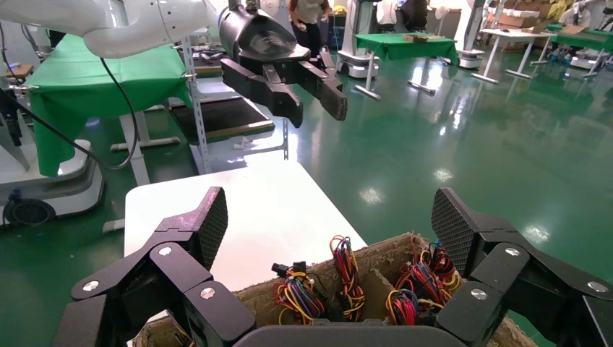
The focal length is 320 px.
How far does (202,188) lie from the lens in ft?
2.93

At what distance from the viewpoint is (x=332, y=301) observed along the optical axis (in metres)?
0.42

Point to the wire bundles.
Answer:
[346,271]

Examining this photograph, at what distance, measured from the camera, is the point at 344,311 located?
41.6 centimetres

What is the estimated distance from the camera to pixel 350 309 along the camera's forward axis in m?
0.42
